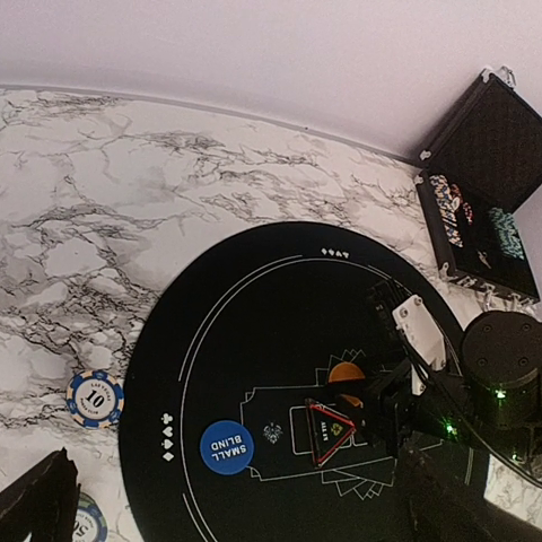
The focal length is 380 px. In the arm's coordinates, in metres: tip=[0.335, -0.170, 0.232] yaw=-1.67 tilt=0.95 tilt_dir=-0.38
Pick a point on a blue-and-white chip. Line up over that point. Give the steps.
Blue-and-white chip: pixel (94, 395)
Going straight down, the gripper lands at: (136, 461)
Gap right in the image: about -0.038 m
Gap up in the image: about 0.044 m
Image right, in the arm's axes = (cos(yaw), sin(yaw)) = (cos(-1.67), sin(-1.67)) = (-0.099, -0.995)
Image up, in the arm's axes = (-sin(yaw), cos(yaw)) = (0.995, -0.099)
Move = gap right * image right + gap up * image up = -0.038 * (-0.099, -0.995) + 0.044 * (0.995, -0.099) = (0.048, 0.033) m
Target = tip + move = (0.335, -0.170) + (0.048, 0.033) = (0.383, -0.137) m
Length of the move = sqrt(0.048^2 + 0.033^2) = 0.058 m
Lined up to begin with (within 0.02 m)? 0.058 >= 0.02, so no
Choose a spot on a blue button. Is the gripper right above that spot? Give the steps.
Blue button: pixel (227, 443)
Going straight down, the gripper lands at: (136, 461)
Gap right in the image: about 0.078 m
Gap up in the image: about 0.018 m
Image right, in the arm's axes = (cos(yaw), sin(yaw)) = (cos(-1.67), sin(-1.67)) = (-0.099, -0.995)
Image up, in the arm's axes = (-sin(yaw), cos(yaw)) = (0.995, -0.099)
Move = gap right * image right + gap up * image up = 0.078 * (-0.099, -0.995) + 0.018 * (0.995, -0.099) = (0.010, -0.079) m
Target = tip + move = (0.335, -0.170) + (0.010, -0.079) = (0.345, -0.249) m
Length of the move = sqrt(0.010^2 + (-0.079)^2) = 0.080 m
Lined up (within 0.02 m)? 0.080 >= 0.02, so no
